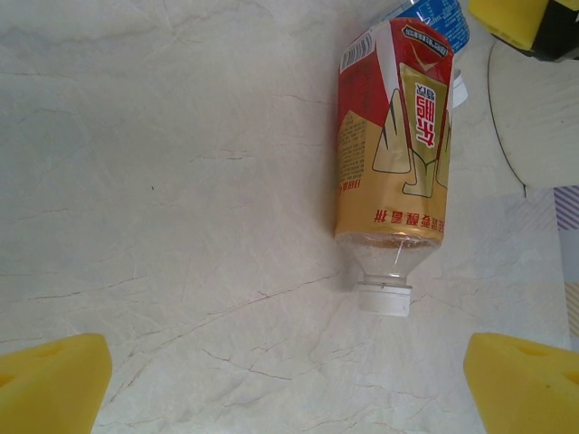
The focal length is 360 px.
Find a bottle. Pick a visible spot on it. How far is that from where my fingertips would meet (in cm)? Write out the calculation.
Where the fingertips would meet: pixel (287, 352), depth ≈ 9.3 cm
Bottle: pixel (394, 81), depth ≈ 20.6 cm
Ahead = object depth - fingertip depth = 20.6 - 9.3 = 11.3 cm
Right of the fingertips ≈ 6.4 cm
Down from the fingertips ≈ -11.5 cm
Straight-line distance = √(ahead² + right² + down²) = √(11.3² + 6.4² + (-11.5)²) = 17.3 cm
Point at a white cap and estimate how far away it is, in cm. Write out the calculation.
Pixel: (376, 298)
Edges: (358, 298), (409, 302)
Span in pixels = √((409 - 358)² + (302 - 298)²) = 51 px
Actual span ≈ 2.9 cm
Depth = focal length · actual span / span in pixels = 360 · 2.9 / 51 = 20.5 cm
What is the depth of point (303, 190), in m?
0.228
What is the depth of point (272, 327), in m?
0.201
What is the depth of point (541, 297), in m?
0.478
